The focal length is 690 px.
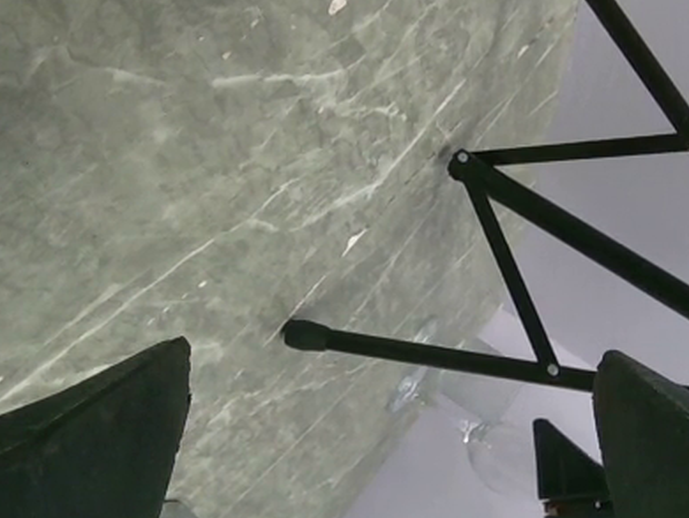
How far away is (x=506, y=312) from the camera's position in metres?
1.076

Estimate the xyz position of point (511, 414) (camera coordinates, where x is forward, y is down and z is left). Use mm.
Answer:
(1003, 231, -248)

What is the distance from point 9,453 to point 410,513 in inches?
36.94

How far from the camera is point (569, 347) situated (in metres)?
1.035

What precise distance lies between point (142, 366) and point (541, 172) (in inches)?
27.07

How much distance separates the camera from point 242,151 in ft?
0.951

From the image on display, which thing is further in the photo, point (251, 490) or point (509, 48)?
point (251, 490)

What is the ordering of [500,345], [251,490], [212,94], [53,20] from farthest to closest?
[500,345], [251,490], [212,94], [53,20]

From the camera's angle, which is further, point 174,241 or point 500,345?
point 500,345

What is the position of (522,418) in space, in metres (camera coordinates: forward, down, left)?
(1.001, 0.236, -0.264)

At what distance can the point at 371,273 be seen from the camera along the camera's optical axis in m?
0.497

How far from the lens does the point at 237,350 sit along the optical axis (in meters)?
0.388

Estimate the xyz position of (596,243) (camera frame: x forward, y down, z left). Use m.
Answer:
(0.426, -0.010, -0.160)

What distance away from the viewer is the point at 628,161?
0.652m

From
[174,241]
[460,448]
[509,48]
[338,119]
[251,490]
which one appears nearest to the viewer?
[174,241]

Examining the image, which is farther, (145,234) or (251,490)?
(251,490)

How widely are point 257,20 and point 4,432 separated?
0.624 feet

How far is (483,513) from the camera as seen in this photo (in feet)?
3.102

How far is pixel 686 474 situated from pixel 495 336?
3.254ft

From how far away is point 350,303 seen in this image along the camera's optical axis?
49.4 centimetres

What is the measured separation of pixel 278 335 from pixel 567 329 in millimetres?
684

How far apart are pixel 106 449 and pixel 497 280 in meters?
0.830

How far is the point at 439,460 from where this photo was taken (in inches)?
38.77
